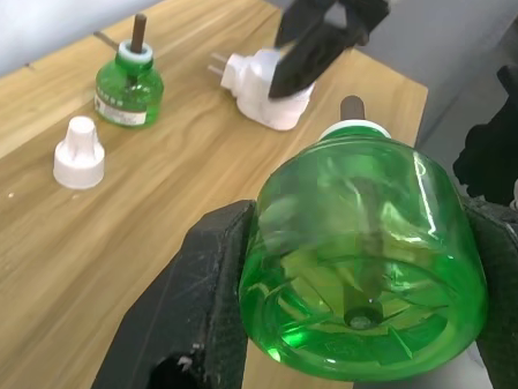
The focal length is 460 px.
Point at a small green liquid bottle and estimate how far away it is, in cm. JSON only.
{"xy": [128, 95], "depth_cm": 29.0}
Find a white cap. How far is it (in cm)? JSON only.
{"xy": [80, 152], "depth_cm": 25.0}
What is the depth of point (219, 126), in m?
0.35
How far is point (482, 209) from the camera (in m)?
0.08
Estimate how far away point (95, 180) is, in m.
0.27
